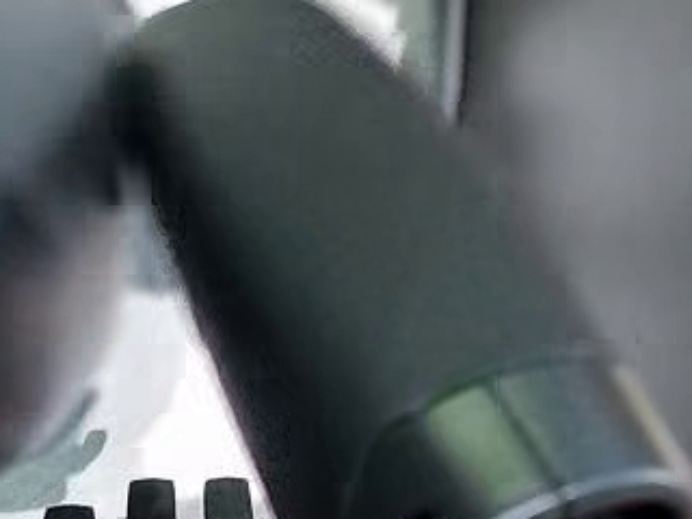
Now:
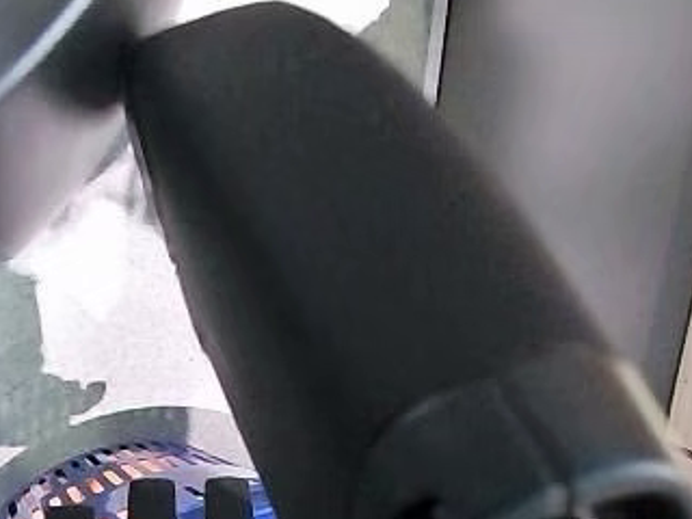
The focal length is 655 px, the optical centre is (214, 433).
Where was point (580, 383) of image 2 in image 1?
on the gripper
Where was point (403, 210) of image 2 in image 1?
on the gripper
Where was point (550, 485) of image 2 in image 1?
on the gripper
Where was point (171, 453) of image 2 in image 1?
out of view
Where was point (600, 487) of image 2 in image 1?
on the gripper
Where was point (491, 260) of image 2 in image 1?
on the gripper
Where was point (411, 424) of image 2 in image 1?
on the gripper
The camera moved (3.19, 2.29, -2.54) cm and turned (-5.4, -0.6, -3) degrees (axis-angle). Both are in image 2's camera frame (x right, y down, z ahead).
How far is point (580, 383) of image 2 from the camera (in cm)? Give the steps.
Same point in image 1: it moves with the camera, so can't triangulate
Depth by eye ≈ 5.7 cm
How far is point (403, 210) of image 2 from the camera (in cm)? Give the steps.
Same point in image 1: it moves with the camera, so can't triangulate
Depth by eye ≈ 7.1 cm
